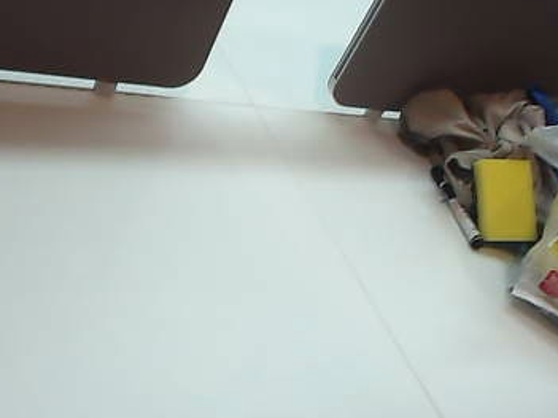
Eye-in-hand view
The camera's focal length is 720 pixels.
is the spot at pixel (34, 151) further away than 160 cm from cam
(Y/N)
N
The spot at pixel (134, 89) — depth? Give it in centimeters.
around 83.7 cm
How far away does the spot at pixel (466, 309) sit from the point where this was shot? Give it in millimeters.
around 806 mm
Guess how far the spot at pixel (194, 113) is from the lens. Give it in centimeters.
around 85.3 cm
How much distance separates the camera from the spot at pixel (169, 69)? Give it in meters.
around 0.801 m
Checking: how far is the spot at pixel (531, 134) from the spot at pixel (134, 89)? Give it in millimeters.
around 508 mm
